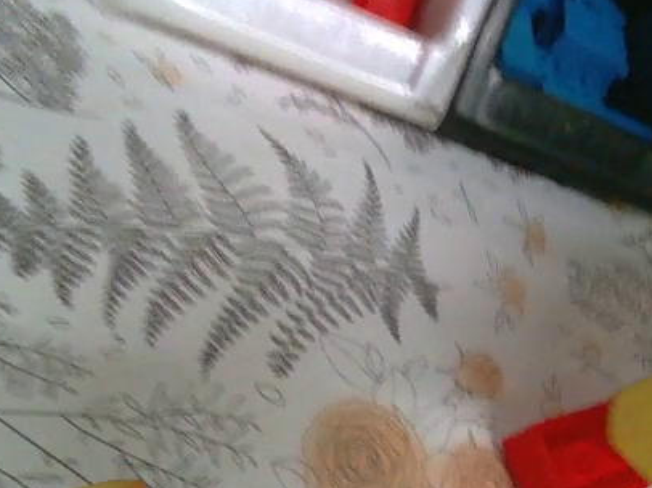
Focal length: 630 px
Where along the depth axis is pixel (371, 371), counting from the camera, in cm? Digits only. 20.7
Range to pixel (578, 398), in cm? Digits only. 22.9
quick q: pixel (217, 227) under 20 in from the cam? Yes.
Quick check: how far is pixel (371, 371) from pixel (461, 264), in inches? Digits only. 2.5
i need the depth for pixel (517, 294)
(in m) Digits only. 0.247
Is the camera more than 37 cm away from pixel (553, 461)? No.
